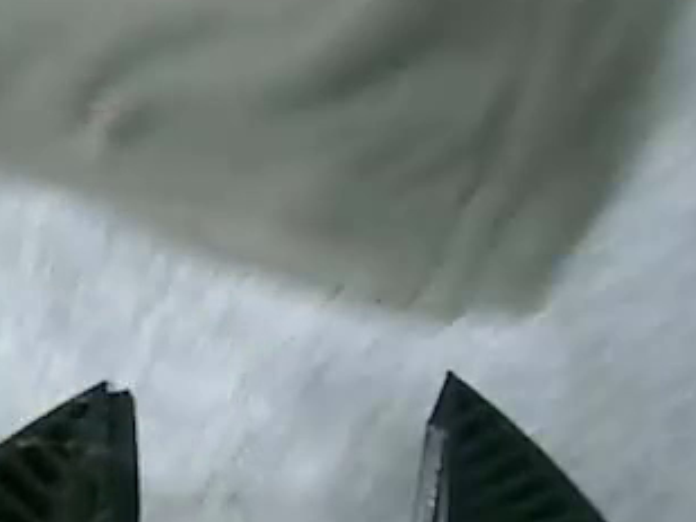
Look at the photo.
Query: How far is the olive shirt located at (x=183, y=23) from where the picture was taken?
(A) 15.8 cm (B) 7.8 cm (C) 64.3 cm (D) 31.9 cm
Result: A
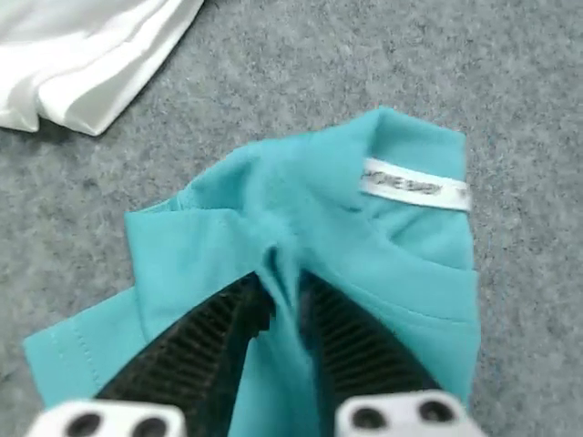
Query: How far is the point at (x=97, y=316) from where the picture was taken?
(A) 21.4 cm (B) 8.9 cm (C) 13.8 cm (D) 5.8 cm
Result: C
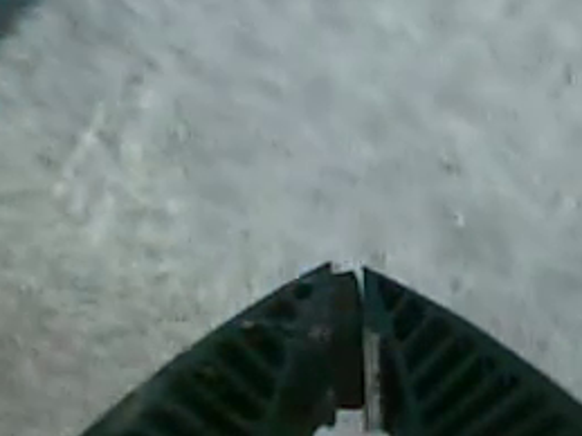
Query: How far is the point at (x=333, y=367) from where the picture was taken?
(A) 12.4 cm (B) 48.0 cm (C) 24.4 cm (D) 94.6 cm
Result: A
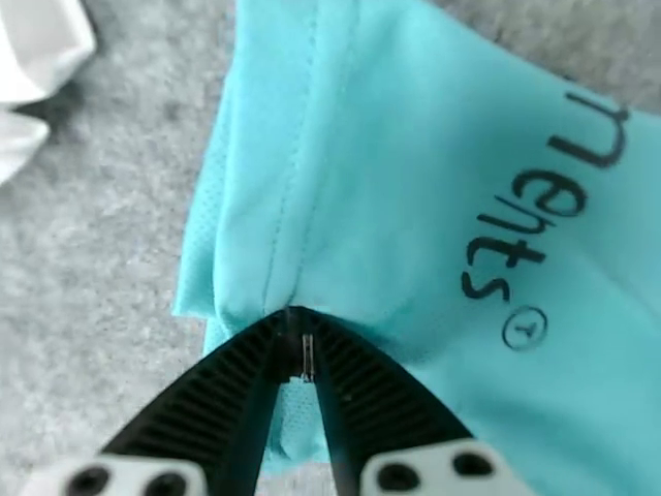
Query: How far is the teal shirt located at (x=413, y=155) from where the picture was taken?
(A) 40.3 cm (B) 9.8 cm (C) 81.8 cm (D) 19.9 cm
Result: B
